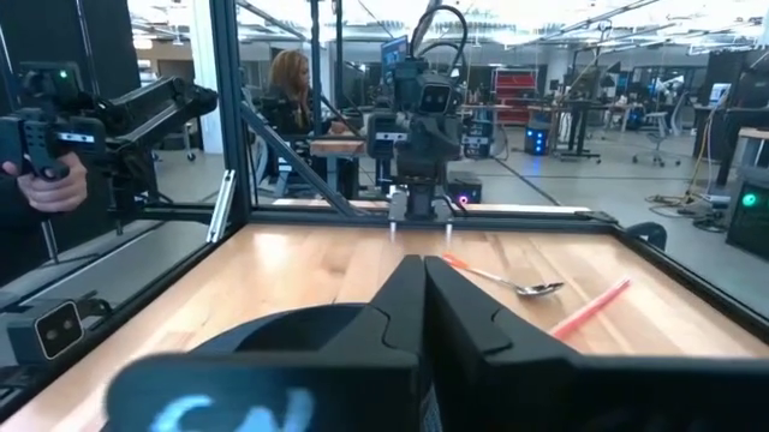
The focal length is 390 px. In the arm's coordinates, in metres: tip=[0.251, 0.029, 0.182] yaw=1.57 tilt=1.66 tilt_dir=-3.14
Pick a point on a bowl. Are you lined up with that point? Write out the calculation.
Bowl: at (302, 330)
Where the gripper would land if lowered vertically: below the image
Offset right in the image ≈ -0.091 m
Offset up in the image ≈ 0.245 m
Image right, in the arm's axes = (cos(yaw), sin(yaw)) = (cos(1.57), sin(1.57)) = (0.001, 1.000)
Image up, in the arm's axes = (-sin(yaw), cos(yaw)) = (-1.000, 0.001)
Move = offset right × image right + offset up × image up = -0.091 × (0.001, 1.000) + 0.245 × (-1.000, 0.001) = (-0.245, -0.091) m
New position = tip + move = (0.251, 0.029) + (-0.245, -0.091) = (0.006, -0.062) m
Distance to move = √((-0.245)² + (-0.091)²) = 0.261 m
Lined up (within 0.02 m)? 0.261 ≥ 0.02, so no
